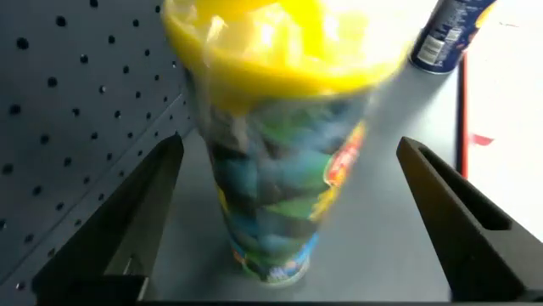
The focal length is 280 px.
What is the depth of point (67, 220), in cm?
20.4
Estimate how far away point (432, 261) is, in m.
0.230
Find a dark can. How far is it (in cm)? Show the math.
Pixel: (456, 19)
Edges: (431, 17), (470, 42)
Size in the image = √((470 - 431)² + (42 - 17)²) = 46 px
Physical size ≈ 5.6 cm
Distance = focal length × physical size / size in the image = 280 × 5.6 / 46 = 34.1 cm
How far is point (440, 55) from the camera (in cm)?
36.0
